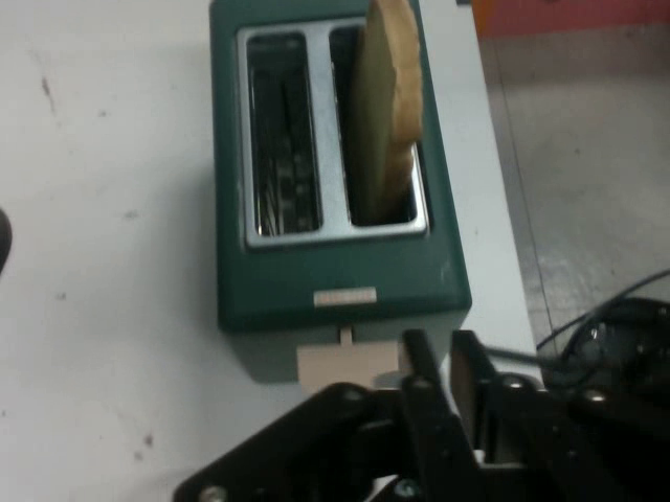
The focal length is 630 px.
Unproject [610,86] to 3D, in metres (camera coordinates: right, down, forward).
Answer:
(0.504, -0.301, 1.171)

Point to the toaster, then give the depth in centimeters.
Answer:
(335, 282), 30.7 centimeters

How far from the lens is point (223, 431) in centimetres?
43.9

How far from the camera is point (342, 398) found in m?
0.133

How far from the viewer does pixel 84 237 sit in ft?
1.639

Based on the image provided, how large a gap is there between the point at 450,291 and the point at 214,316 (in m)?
0.224

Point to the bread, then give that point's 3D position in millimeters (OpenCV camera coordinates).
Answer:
[387, 114], at (25, -66, 307)

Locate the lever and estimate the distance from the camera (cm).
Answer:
[345,365], 30.1 cm

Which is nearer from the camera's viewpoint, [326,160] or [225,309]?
[225,309]

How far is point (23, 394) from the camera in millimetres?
452

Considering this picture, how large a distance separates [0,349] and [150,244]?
129 mm

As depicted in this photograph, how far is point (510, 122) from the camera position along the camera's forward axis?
114.5cm

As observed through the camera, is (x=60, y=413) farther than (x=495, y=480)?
Yes

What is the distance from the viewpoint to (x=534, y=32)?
1.201 meters

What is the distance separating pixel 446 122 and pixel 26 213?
13.74 inches

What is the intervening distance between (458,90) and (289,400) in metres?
0.297

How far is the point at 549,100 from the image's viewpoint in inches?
45.65

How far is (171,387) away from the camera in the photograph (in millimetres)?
452

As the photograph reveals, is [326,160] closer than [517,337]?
Yes

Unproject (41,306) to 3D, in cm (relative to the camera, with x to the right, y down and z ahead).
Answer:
(-22.0, 4.3, 47.8)
